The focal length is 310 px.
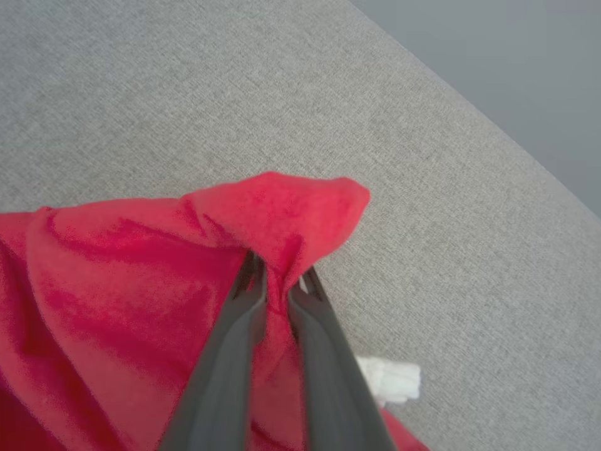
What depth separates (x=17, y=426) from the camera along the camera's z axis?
10.9 centimetres

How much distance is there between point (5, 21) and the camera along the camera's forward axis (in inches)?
6.02

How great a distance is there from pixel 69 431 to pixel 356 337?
140 mm

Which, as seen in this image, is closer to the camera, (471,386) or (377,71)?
(471,386)

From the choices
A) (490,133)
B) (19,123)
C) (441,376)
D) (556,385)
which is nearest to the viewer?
(19,123)

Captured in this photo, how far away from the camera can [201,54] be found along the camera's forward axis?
0.594 ft

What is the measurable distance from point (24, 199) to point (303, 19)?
20.7 centimetres

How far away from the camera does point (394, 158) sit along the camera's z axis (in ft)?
0.677

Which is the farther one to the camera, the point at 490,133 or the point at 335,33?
the point at 490,133

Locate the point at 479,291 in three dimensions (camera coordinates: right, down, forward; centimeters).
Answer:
(11.1, 4.1, 20.3)

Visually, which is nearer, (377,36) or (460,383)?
(460,383)

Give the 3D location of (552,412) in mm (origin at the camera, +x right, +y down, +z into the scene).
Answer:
(158, 118, 204)

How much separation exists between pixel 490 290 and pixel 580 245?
3.85 inches

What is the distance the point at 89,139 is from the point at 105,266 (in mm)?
79

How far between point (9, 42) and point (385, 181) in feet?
0.781

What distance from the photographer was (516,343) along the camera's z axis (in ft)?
0.669

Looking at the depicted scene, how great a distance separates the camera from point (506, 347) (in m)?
0.201

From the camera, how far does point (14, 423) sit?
110 mm

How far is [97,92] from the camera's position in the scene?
0.524 feet

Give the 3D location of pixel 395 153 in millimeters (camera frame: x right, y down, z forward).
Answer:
(61, -47, 208)

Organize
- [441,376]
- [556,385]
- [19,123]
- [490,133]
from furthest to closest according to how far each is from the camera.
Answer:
[490,133] → [556,385] → [441,376] → [19,123]

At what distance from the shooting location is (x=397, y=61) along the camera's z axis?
0.234m

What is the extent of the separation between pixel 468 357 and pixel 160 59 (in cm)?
25.6
